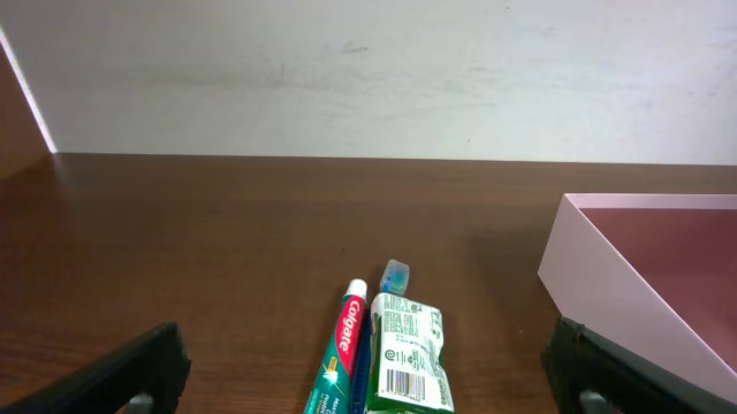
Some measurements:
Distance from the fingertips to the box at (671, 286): 40 cm.
